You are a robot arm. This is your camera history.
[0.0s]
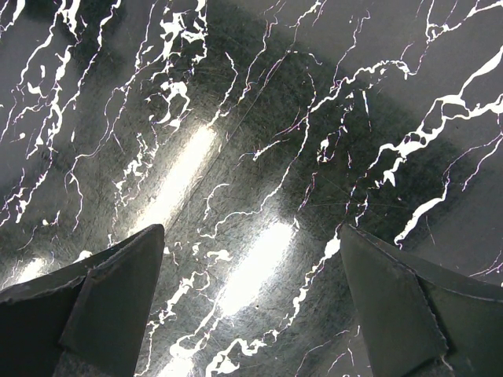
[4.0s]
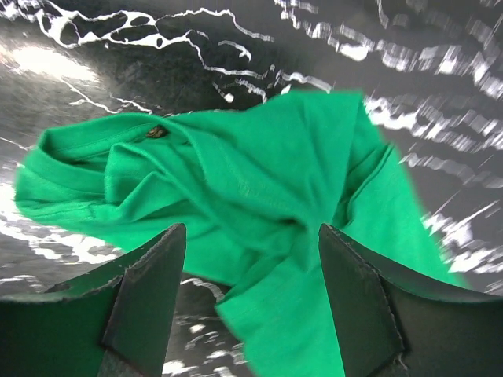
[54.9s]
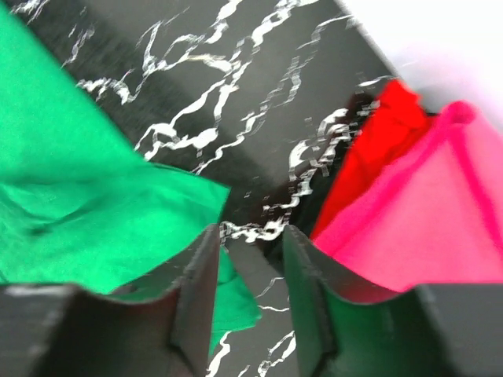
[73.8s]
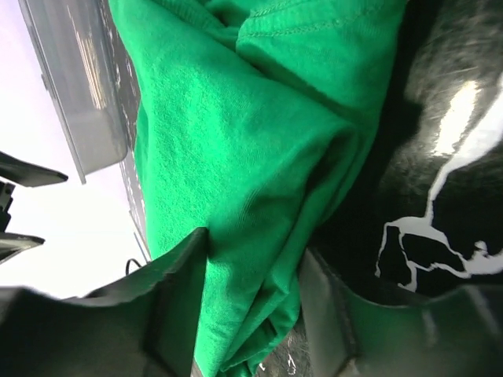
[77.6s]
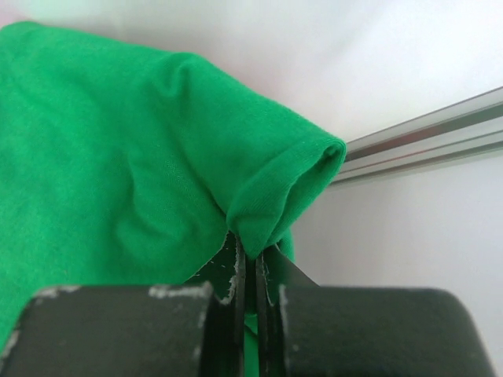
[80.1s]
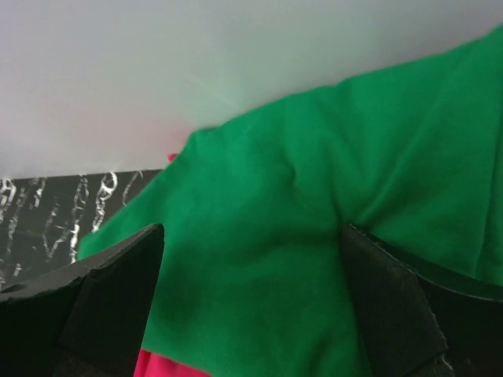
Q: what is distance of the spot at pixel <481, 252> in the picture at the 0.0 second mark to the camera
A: Somewhere near 9.3 inches.
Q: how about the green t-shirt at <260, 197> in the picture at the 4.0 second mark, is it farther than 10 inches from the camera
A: No.
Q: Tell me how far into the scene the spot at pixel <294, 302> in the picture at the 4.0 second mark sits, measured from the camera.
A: Estimated at 8.6 inches.
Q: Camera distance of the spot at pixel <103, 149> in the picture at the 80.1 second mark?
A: It's roughly 12.6 inches from the lens.
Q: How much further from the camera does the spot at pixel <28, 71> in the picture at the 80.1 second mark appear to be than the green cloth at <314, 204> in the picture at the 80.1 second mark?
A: The spot at pixel <28, 71> in the picture at the 80.1 second mark is farther by 1.9 inches.
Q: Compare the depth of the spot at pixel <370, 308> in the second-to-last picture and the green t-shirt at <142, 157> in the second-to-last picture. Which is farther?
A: The green t-shirt at <142, 157> in the second-to-last picture, by depth.
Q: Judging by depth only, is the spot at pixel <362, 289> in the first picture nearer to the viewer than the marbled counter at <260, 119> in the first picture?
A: Yes.
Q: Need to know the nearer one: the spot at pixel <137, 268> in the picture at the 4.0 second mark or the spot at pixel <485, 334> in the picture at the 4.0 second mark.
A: The nearer one is the spot at pixel <485, 334> in the picture at the 4.0 second mark.
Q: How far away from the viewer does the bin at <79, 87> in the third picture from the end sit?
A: That's 18.6 inches.
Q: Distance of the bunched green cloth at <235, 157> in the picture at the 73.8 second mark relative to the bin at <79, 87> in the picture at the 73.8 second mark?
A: Straight line: 18.7 inches.
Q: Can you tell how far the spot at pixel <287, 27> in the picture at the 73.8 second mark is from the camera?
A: The camera is 3.7 inches from the spot at pixel <287, 27> in the picture at the 73.8 second mark.
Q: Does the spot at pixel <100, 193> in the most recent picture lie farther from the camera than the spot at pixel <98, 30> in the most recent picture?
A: Yes.
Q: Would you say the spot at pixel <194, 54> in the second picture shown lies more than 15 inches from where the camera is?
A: No.
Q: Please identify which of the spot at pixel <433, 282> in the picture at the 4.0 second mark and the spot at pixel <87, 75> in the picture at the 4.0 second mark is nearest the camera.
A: The spot at pixel <433, 282> in the picture at the 4.0 second mark, I think.
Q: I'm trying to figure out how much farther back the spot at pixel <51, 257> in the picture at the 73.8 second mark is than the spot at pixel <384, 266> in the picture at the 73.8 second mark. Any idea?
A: Roughly 30.6 inches farther from the camera.
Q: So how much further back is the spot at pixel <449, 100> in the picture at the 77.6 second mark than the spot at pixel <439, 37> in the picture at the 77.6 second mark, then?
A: Around 1.7 inches deeper.
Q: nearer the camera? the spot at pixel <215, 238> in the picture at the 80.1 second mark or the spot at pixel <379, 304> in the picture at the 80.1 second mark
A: It's the spot at pixel <379, 304> in the picture at the 80.1 second mark.
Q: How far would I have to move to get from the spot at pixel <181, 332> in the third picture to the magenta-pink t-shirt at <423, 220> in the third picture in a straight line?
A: Around 8.0 inches, point to point.
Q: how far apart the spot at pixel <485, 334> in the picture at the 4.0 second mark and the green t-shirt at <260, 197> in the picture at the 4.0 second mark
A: They're about 5.6 inches apart.
